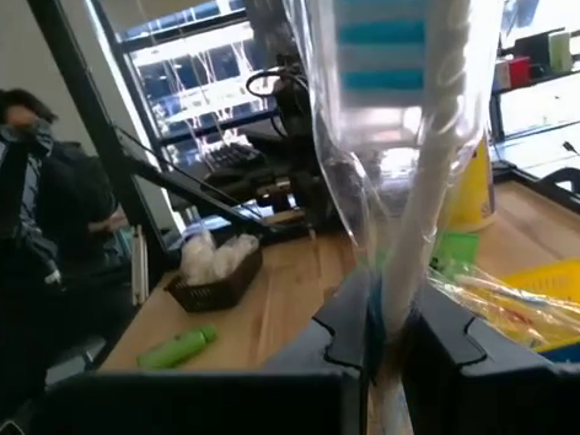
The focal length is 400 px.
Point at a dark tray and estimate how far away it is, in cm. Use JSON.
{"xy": [218, 295], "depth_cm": 59.4}
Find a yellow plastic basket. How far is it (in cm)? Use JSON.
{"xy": [573, 280], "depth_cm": 39.9}
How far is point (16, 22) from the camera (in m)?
2.61
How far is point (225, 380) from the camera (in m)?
0.04
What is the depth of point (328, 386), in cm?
3.4
